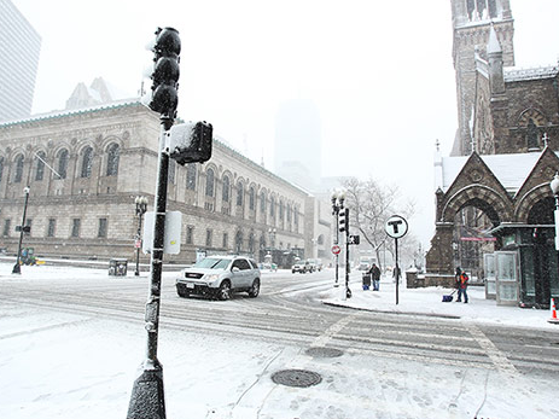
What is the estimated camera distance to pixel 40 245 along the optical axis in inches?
1514

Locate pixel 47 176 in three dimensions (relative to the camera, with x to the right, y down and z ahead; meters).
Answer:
(-25.52, -3.62, 40.33)

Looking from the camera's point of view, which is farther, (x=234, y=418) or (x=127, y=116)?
(x=127, y=116)

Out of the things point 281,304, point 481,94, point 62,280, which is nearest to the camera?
point 281,304

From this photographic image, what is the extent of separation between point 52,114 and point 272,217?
116 ft

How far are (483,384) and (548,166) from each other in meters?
17.9

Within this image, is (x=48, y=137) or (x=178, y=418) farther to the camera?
(x=48, y=137)

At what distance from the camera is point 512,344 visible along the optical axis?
8.13 meters

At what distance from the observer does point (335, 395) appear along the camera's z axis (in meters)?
4.63

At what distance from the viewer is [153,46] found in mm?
4220

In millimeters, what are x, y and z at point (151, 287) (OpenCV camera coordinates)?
(-1308, 795, 3803)

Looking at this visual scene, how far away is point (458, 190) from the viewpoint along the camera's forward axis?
2151 centimetres

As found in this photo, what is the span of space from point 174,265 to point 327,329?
106ft

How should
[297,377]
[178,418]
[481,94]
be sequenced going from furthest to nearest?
[481,94]
[297,377]
[178,418]

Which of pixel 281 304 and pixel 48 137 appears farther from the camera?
pixel 48 137

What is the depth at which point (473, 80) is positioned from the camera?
148 ft

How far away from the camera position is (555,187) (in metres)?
12.5

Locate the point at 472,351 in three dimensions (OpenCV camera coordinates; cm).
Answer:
(366, 269, 723)

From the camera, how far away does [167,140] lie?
406 cm

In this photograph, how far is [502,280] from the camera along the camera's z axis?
655 inches

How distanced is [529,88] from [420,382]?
1045 inches

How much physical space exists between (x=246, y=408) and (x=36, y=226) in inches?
1716

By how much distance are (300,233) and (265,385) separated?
71.1 m
